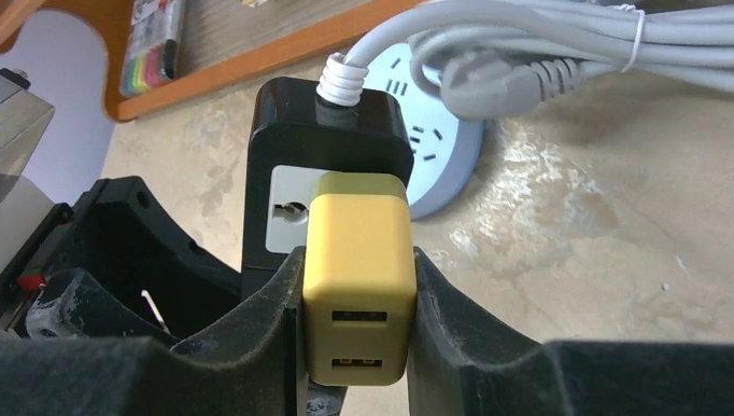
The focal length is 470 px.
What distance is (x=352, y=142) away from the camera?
0.421ft

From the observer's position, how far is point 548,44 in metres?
0.200

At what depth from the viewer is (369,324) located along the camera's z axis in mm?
108

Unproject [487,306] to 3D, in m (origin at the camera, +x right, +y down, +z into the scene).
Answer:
(0.068, 0.056, 0.265)

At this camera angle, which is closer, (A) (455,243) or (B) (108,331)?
(B) (108,331)

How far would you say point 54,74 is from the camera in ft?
1.956

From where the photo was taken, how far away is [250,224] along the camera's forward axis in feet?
0.479

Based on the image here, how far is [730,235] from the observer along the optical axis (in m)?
0.198

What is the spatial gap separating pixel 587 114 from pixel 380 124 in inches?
6.18

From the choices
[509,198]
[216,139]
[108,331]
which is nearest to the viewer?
[108,331]

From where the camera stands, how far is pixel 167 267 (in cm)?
19.8

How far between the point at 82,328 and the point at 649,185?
23.8cm

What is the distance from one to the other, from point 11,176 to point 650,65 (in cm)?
23.7

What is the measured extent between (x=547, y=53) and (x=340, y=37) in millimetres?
171

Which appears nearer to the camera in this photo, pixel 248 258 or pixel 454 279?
pixel 248 258

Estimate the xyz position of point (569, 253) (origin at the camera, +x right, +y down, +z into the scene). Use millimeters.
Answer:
(104, 23, 240)

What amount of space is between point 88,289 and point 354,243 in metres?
0.093

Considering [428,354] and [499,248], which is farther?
[499,248]

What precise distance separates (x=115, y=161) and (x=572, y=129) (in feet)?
1.918

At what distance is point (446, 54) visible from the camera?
216mm

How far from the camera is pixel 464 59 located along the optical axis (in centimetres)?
21.4

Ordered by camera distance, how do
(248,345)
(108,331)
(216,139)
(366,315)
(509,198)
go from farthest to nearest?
(216,139) > (509,198) > (108,331) > (366,315) > (248,345)

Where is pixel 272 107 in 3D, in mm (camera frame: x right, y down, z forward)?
(-26, -28, 129)
